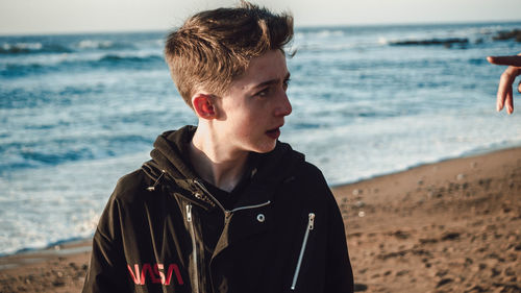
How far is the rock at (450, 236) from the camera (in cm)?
506.2
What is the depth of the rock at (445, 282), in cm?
404.7
